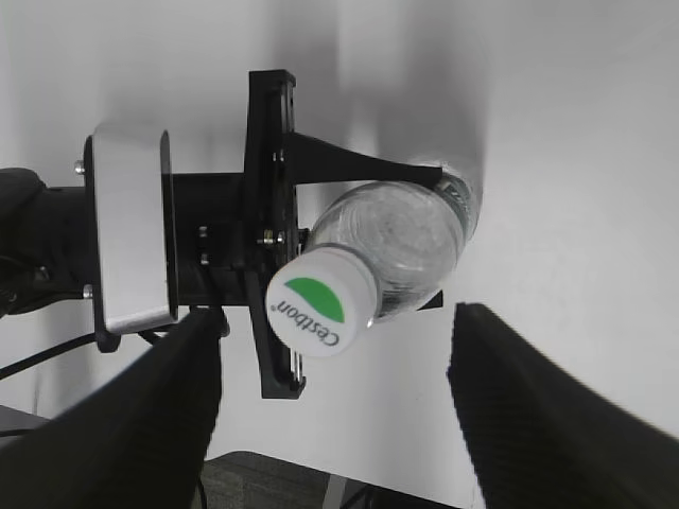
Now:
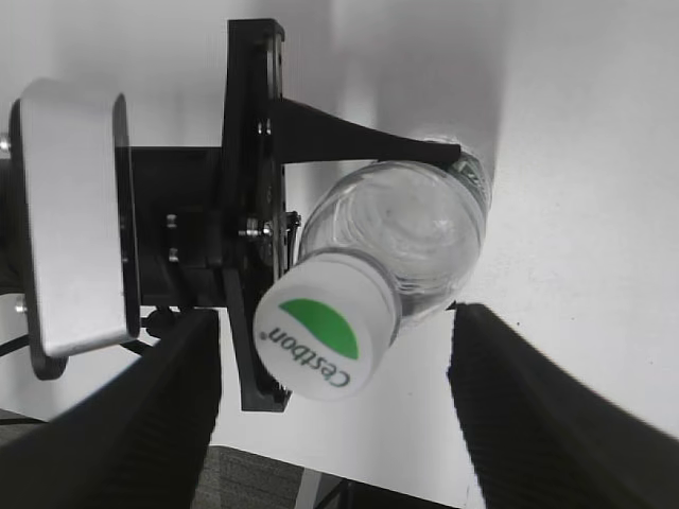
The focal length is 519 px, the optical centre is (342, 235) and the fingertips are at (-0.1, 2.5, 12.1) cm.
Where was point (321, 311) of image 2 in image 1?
[316, 286]
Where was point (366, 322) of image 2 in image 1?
[350, 295]
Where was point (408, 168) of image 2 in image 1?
[398, 186]
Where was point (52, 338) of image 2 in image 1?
[112, 316]
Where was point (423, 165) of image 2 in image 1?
[411, 184]
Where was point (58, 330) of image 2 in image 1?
[117, 310]
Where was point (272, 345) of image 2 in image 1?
[280, 315]
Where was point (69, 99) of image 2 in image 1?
[128, 135]
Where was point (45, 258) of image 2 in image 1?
[108, 254]
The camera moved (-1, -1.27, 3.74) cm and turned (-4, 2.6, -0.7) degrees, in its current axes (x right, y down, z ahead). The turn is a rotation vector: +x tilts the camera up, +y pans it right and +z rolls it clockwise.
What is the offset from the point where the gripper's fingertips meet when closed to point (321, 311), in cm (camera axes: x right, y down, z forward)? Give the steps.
In image 1: (316, 286)
Lens distortion: small
With the camera's turn undone = (316, 286) rotated by (4, -2.6, 0.7) degrees = (292, 249)
Parallax in y = 249 − 311 = -62 px
Pixels from centre = 249 − 235 = 14 px
Depth = (focal length × move down − pixels from centre × move ahead) / parallax = (519 × (-1.27) − 14 × 3.74) / (-62) = (-659.13 − 52.36) / (-62) = -711.49 / (-62) = 11.5 cm
Right of the camera = (x − centre x) × depth / focal length = (321 − 342) × 11.5 / 519 = -0.5 cm
Down from the camera = (y − centre y) × depth / focal length = (311 − 235) × 11.5 / 519 = 1.7 cm
Offset = (right, down, depth) − fingertips = (-0.5, 1.7, 11.5) − (-0.1, 2.5, 12.1) = (-0.4, -0.8, -0.6) cm
Between the fingers? maybe
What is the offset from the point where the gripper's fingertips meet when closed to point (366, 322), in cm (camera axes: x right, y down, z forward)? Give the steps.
In image 1: (350, 295)
Lens distortion: small
With the camera's turn undone = (350, 295) rotated by (4, -2.6, 0.7) degrees = (326, 258)
Parallax in y = 258 − 322 = -64 px
Pixels from centre = 258 − 235 = 23 px
Depth = (focal length × move down − pixels from centre × move ahead) / parallax = (519 × (-1.27) − 23 × 3.74) / (-64) = (-659.13 − 86.02) / (-64) = -745.15 / (-64) = 11.6 cm
Right of the camera = (x − centre x) × depth / focal length = (366 − 342) × 11.6 / 519 = 0.5 cm
Down from the camera = (y − centre y) × depth / focal length = (322 − 235) × 11.6 / 519 = 1.9 cm
Offset = (right, down, depth) − fingertips = (0.5, 1.9, 11.6) − (-0.1, 2.5, 12.1) = (0.6, -0.6, -0.5) cm
Between the fingers? yes
